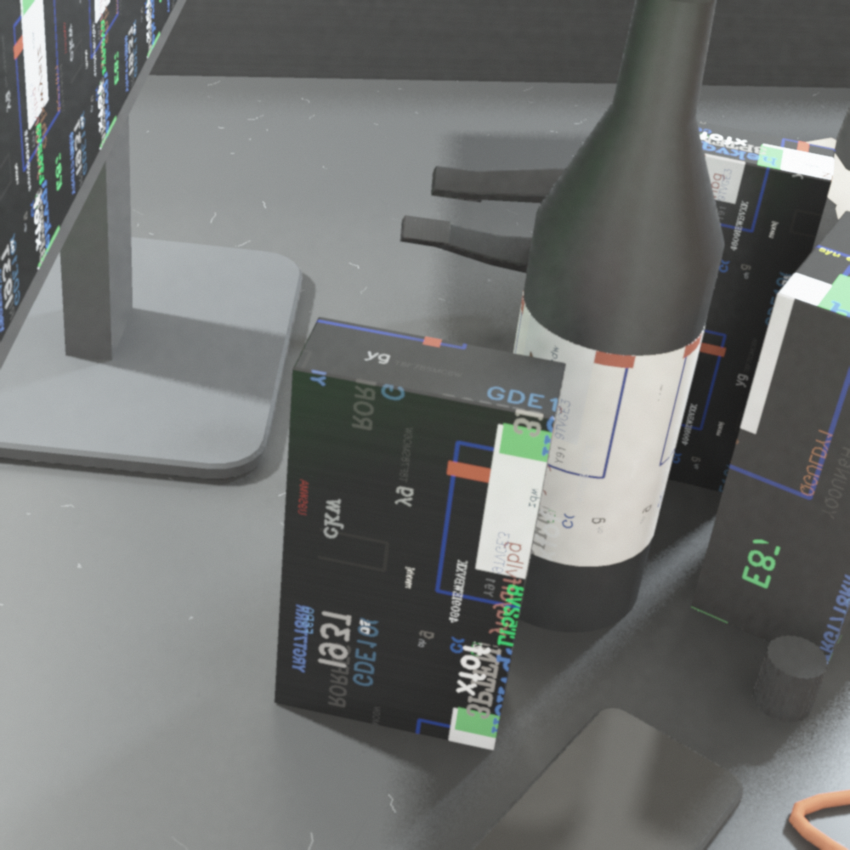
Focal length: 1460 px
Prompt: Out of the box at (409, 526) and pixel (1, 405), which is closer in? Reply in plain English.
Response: Looks like the box at (409, 526).

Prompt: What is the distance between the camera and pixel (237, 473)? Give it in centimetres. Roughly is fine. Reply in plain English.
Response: Maybe 73 cm.

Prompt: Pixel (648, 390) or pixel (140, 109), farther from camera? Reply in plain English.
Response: pixel (140, 109)

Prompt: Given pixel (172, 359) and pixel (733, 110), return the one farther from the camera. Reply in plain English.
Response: That's pixel (733, 110).

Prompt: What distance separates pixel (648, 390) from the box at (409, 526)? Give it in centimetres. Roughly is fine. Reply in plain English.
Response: I'd say 12 cm.

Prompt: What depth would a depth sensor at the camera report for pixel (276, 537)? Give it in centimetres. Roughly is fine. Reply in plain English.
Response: Looks like 70 cm.

